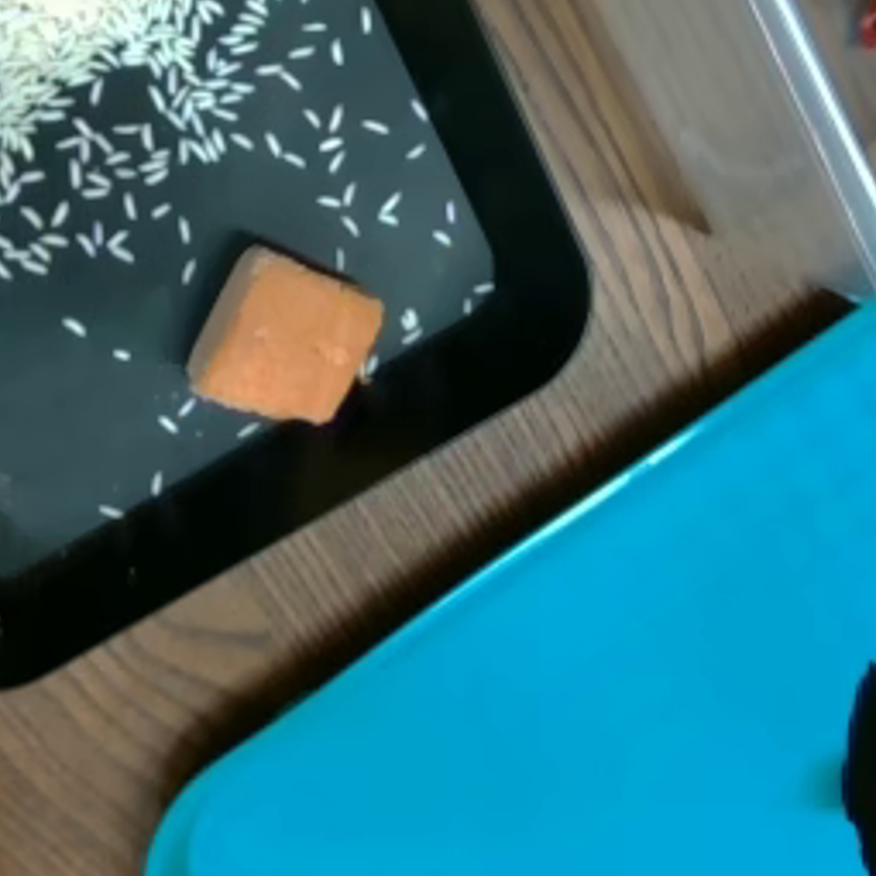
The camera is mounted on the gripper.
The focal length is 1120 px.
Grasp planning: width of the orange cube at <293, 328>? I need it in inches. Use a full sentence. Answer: A gripper closing on the orange cube at <293, 328> needs an opening of about 1.6 inches.
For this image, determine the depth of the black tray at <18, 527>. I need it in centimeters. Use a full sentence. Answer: The black tray at <18, 527> has a depth from the camera of 29.3 centimeters.
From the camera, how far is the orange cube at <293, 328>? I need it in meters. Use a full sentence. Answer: From the viewpoint of this photo, the orange cube at <293, 328> is 0.273 meters away.
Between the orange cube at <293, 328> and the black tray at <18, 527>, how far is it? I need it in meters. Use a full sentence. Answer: The actual distance between the black tray at <18, 527> and the orange cube at <293, 328> is close to 0.092 meters.
